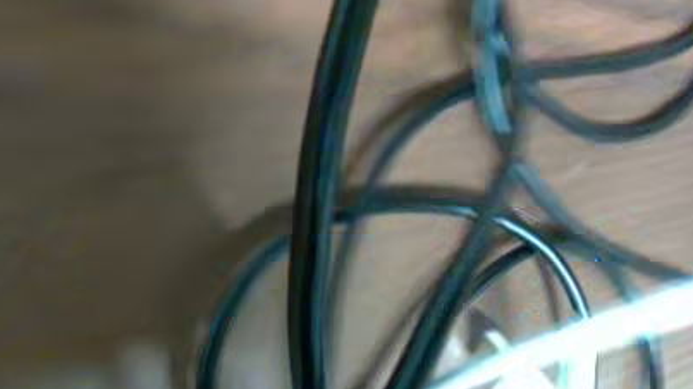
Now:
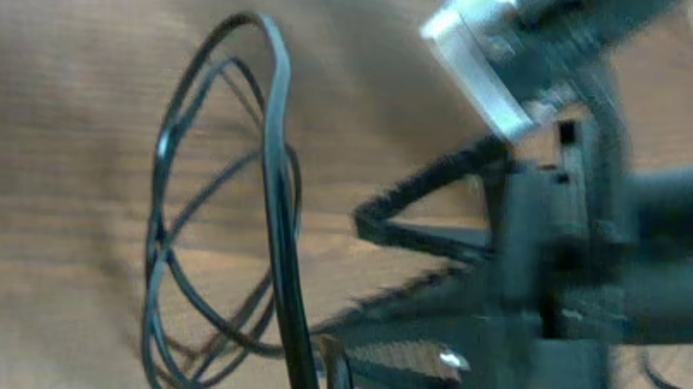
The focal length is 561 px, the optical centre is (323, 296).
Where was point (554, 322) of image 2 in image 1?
moved
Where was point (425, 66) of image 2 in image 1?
out of view
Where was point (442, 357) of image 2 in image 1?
out of view
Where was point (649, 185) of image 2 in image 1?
moved
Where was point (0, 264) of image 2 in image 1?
out of view
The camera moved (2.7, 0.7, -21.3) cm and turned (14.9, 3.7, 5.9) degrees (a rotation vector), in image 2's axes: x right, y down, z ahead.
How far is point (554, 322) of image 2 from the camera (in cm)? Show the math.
In image 1: it moved, so can't triangulate
Depth by eye ≈ 14.7 cm
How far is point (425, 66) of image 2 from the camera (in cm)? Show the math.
In image 1: out of view, so can't triangulate
Depth by eye ≈ 47.9 cm
